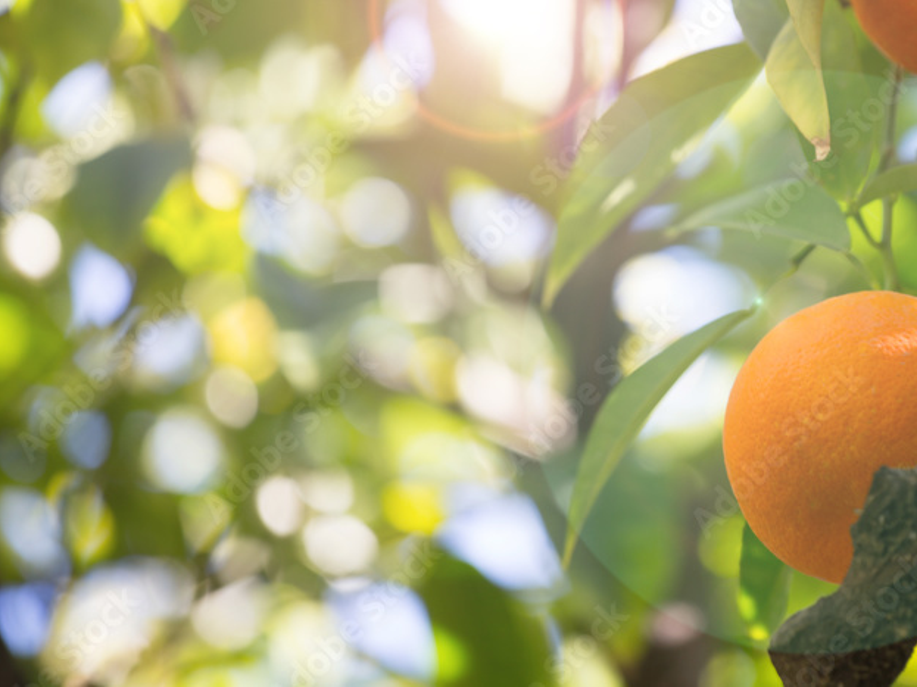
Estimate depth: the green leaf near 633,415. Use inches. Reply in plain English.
The camera's distance to the green leaf near 633,415 comes out to 14.1 inches.
